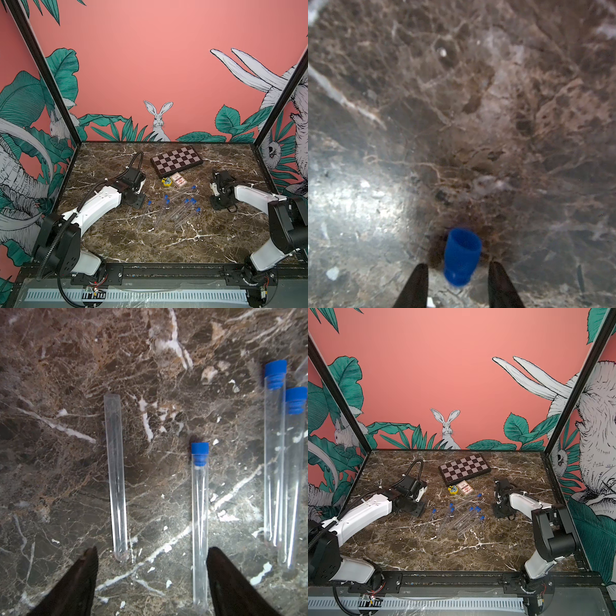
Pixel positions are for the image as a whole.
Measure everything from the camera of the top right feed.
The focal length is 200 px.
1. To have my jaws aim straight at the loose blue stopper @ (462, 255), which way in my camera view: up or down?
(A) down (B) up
B
